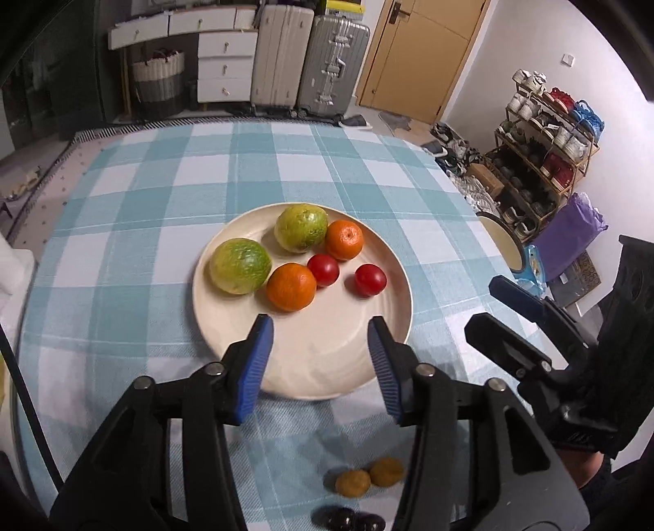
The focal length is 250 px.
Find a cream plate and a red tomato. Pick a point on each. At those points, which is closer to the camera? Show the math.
Cream plate: pixel (319, 356), depth ≈ 20.1 cm
Red tomato: pixel (323, 266), depth ≈ 22.3 cm
Compare the depths: 20.1 < 22.3
Closer: cream plate
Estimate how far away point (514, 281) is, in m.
0.327
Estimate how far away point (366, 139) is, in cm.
47.6
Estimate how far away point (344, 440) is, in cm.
16.2
